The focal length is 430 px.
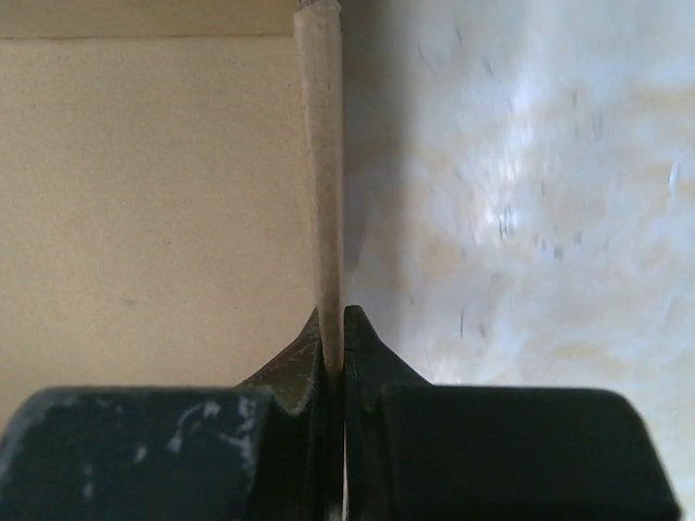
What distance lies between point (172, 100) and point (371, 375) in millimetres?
106

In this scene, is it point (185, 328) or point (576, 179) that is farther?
point (185, 328)

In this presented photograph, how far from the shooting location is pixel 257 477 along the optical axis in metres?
0.03

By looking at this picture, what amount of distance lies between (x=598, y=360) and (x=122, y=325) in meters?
0.19

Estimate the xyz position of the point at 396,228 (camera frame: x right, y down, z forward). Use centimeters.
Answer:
(1.7, -1.2, 15.0)

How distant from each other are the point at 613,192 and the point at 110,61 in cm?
16.4

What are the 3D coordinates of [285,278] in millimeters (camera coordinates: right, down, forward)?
(-23, 5, 158)

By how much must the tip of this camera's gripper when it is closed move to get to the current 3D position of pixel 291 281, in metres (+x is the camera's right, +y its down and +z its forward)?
(-0.017, -0.014, 0.009)

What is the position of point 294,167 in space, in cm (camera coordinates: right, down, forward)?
(-1.7, -3.2, 14.0)

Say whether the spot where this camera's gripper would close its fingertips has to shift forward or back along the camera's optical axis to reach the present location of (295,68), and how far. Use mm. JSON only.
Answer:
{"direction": "back", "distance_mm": 23}

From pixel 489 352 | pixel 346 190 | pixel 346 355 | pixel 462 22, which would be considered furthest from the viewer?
pixel 489 352

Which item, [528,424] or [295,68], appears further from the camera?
[295,68]

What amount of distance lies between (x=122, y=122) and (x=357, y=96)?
7.7cm

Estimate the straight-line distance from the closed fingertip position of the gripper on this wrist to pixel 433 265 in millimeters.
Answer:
41

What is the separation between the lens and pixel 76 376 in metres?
0.19

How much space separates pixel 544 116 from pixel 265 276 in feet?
0.35

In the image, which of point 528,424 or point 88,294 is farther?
point 88,294

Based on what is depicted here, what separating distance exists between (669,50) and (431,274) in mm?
95

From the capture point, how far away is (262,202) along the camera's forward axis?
0.15 metres

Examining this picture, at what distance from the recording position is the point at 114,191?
0.15 meters

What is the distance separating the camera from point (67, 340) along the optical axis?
18.3 centimetres

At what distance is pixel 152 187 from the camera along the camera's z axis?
14.7 centimetres

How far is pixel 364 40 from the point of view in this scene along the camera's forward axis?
0.12 m

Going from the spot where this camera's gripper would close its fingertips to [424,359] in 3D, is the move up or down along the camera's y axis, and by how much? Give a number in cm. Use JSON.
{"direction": "down", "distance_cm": 1.9}

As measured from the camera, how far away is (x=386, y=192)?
5.71 inches

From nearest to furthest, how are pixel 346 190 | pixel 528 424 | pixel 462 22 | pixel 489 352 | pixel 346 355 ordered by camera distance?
1. pixel 528 424
2. pixel 346 355
3. pixel 462 22
4. pixel 346 190
5. pixel 489 352

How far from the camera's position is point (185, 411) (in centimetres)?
3.3
